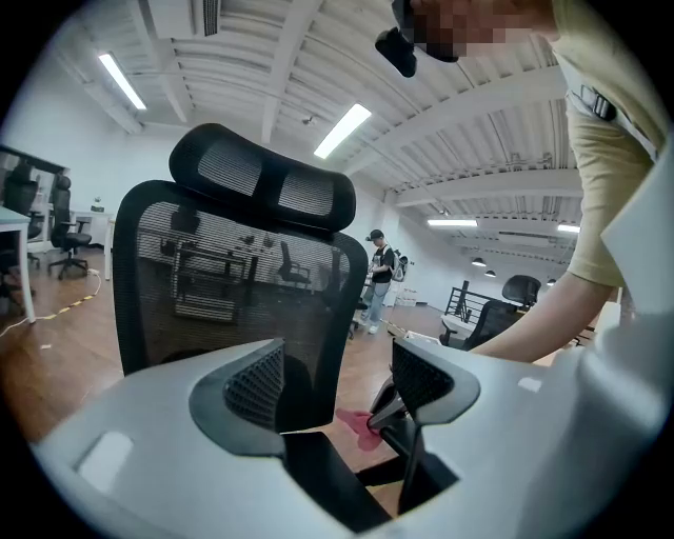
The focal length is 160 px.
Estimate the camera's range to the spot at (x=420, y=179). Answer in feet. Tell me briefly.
Approximately 9.5 ft.
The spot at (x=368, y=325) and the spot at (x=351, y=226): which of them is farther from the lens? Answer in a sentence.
I'd go with the spot at (x=351, y=226).
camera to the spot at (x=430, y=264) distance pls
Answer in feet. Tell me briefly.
Roughly 16.7 ft.
